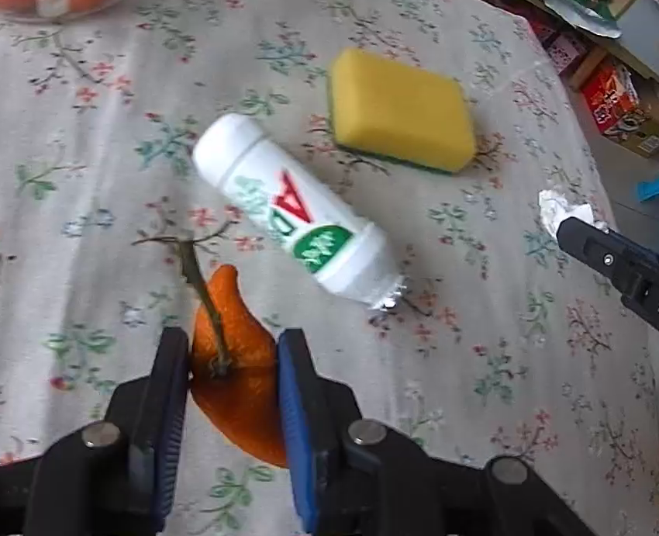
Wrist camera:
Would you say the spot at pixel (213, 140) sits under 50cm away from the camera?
yes

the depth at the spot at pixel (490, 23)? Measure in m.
about 0.405m

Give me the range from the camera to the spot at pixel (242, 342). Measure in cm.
about 11.1cm

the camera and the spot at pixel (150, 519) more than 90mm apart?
no

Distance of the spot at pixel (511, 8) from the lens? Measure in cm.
about 90.7cm

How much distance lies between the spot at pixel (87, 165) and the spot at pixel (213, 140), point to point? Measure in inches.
about 2.4in

